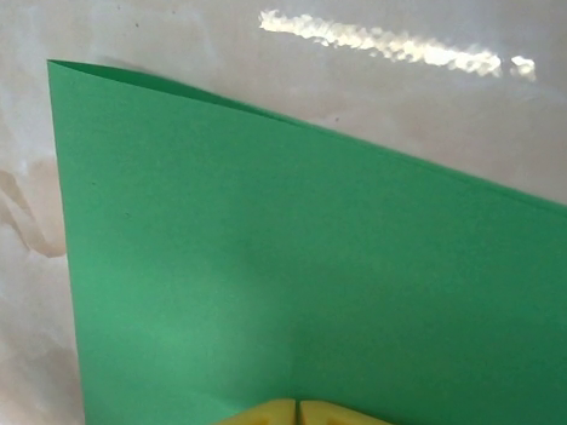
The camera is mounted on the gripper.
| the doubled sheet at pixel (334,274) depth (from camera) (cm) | 7.4 |
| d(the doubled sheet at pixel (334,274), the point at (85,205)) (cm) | 5.7 |
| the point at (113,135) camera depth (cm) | 8.9 |
